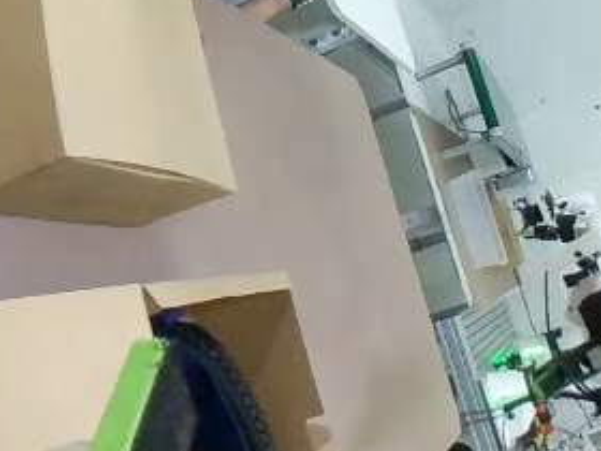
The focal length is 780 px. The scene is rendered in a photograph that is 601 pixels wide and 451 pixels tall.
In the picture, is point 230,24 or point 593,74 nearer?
point 230,24

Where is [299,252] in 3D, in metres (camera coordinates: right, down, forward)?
(-0.002, 0.028, 0.804)

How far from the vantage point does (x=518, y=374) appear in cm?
228.4

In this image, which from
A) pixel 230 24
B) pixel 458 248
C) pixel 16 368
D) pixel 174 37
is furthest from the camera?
pixel 458 248

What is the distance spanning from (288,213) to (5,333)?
515mm

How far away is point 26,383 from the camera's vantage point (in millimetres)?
314

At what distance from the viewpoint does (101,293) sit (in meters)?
0.362

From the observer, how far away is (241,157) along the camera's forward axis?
74.4 cm

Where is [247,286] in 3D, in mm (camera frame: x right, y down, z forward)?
(-34, 39, 493)

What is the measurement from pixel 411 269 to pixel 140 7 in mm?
766

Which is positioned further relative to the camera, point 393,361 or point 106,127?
point 393,361

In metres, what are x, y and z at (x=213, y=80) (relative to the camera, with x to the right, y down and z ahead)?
(-0.086, -0.139, 0.743)

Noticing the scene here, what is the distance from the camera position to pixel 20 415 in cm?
30.7

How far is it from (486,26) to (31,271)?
10.574ft

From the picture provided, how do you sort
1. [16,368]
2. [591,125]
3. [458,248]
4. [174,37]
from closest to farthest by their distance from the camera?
1. [16,368]
2. [174,37]
3. [458,248]
4. [591,125]

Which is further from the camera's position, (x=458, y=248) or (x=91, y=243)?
(x=458, y=248)

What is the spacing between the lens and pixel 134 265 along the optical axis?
1.760 feet

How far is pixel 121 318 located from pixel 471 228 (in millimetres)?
1794

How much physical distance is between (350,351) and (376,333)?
0.331 feet

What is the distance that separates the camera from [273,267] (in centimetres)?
73.8

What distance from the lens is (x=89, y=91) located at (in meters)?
0.387

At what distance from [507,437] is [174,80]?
1.965 m

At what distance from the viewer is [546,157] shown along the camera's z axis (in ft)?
10.638
